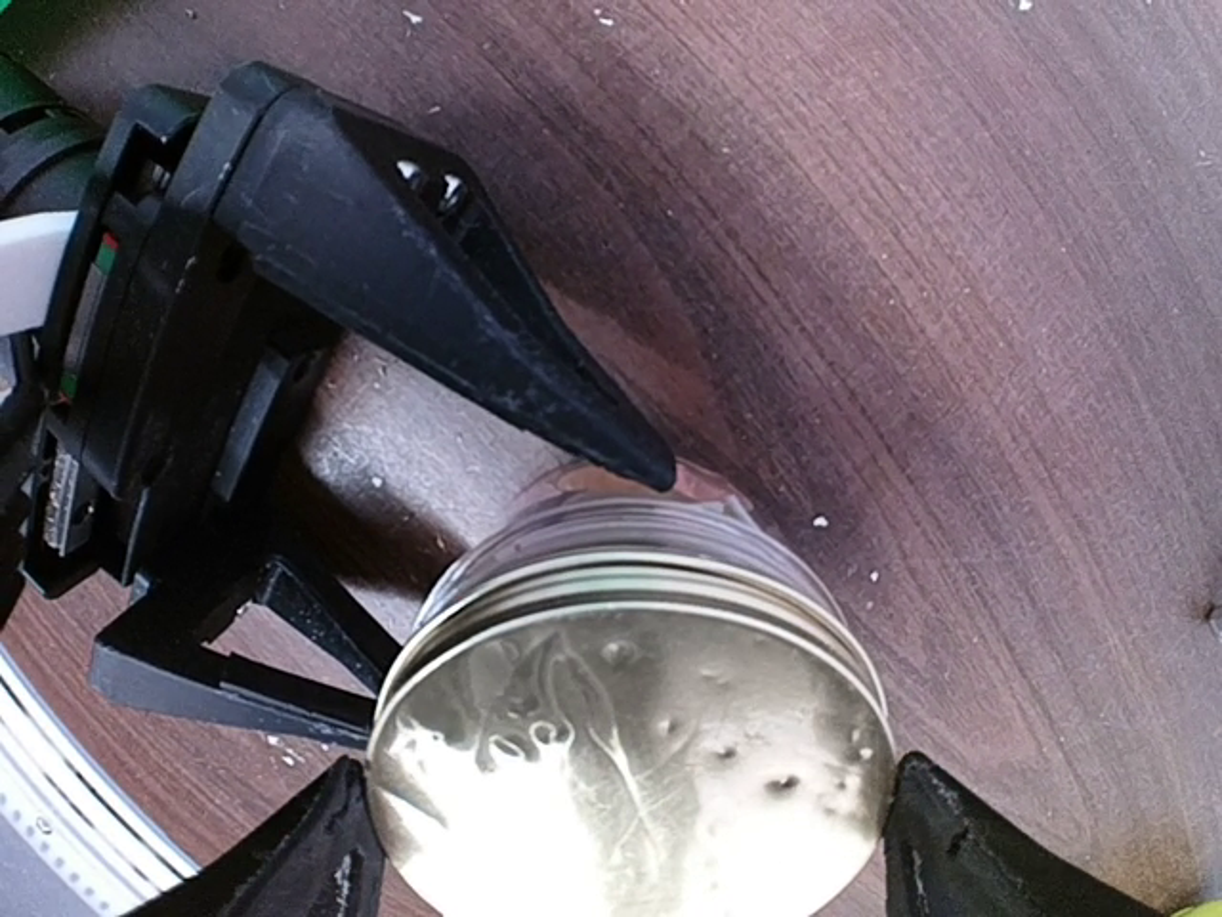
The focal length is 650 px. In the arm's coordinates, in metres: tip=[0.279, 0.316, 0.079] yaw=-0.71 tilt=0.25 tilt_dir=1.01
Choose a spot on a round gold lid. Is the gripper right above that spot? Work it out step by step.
Round gold lid: pixel (625, 755)
Spot straight below the gripper: (631, 801)
Error right in the picture ≈ 0.000 m
Error up in the picture ≈ 0.015 m
Picture right, in the arm's axes = (cos(yaw), sin(yaw)) = (cos(-0.71), sin(-0.71)) = (0.758, -0.652)
Picture up, in the arm's axes = (-sin(yaw), cos(yaw)) = (0.652, 0.758)
Move = error right · picture right + error up · picture up = 0.000 · (0.758, -0.652) + 0.015 · (0.652, 0.758) = (0.010, 0.011) m
Goal = tip + move = (0.279, 0.316) + (0.010, 0.011) = (0.289, 0.327) m
Length of the move = √(0.010² + 0.011²) = 0.015 m
Lined up (within 0.02 m)? 0.015 < 0.02, so yes
